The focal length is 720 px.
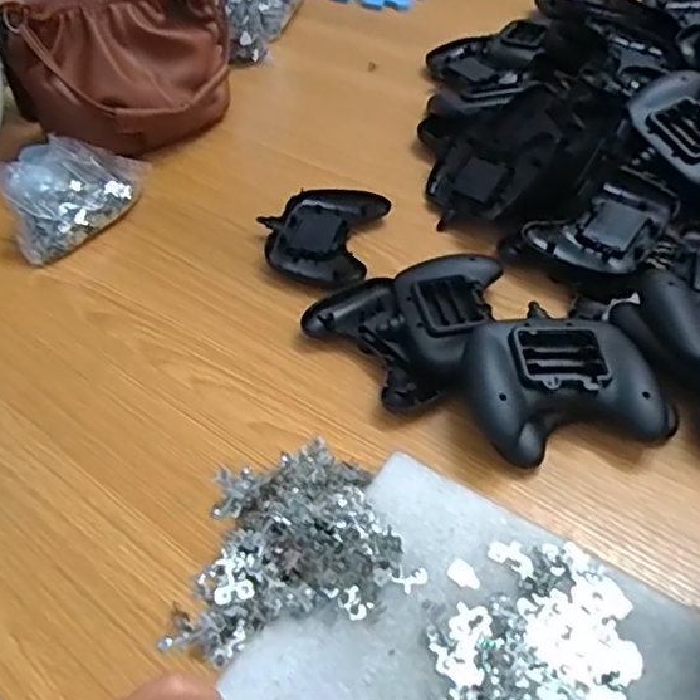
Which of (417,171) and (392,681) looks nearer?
(392,681)

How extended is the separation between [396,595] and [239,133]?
1.852 ft

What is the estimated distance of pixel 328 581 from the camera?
16.25 inches

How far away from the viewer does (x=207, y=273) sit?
594mm

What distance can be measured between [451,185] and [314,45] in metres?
0.37

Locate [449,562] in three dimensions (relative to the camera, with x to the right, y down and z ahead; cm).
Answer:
(5.5, 12.0, 43.0)

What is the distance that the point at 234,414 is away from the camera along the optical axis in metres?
0.51

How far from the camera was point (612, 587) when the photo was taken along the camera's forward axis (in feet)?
1.37

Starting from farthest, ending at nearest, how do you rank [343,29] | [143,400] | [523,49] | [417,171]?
[343,29]
[523,49]
[417,171]
[143,400]

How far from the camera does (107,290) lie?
1.952ft

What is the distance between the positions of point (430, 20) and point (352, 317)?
54.2cm

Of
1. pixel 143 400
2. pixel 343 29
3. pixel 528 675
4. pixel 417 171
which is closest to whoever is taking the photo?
pixel 528 675

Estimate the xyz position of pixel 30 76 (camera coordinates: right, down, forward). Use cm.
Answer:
(-31.5, -27.0, 67.2)

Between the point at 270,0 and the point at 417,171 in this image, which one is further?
the point at 270,0

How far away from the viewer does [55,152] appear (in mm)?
628

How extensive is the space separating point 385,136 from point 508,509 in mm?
442

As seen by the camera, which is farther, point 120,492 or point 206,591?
point 120,492

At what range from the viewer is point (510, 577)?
424 mm

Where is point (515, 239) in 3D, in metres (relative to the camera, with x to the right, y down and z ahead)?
(0.134, -0.092, 0.603)

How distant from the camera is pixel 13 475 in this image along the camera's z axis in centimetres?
47.9

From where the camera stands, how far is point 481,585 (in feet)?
1.38

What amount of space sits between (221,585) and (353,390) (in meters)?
0.17

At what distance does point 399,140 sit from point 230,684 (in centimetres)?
54.3
